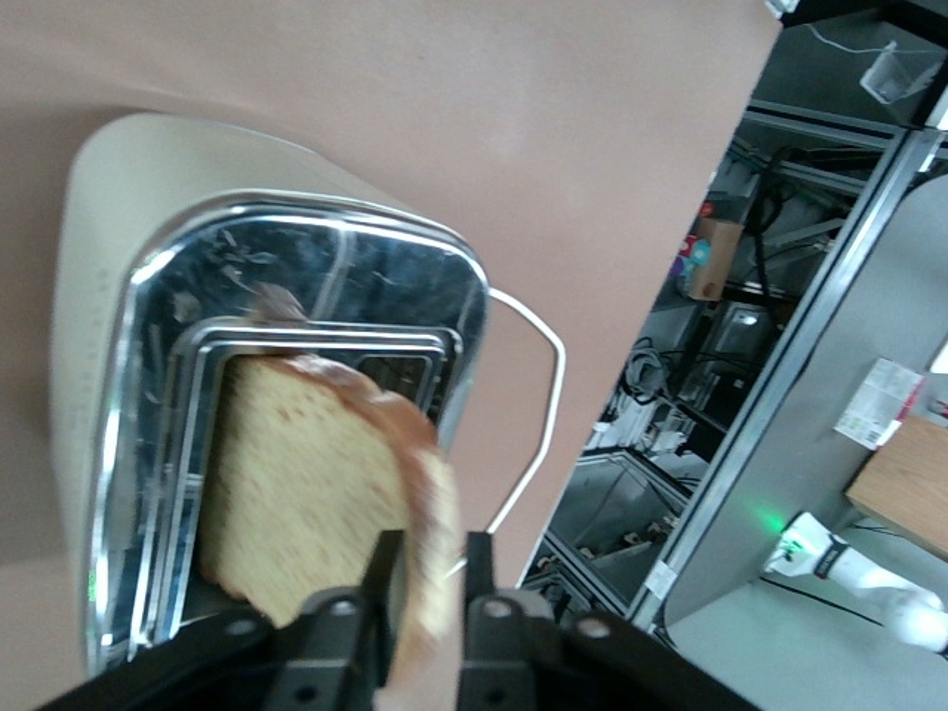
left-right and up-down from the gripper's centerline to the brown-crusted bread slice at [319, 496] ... Left: 4 cm, then up: 1 cm.
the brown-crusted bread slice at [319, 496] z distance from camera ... 19 cm.
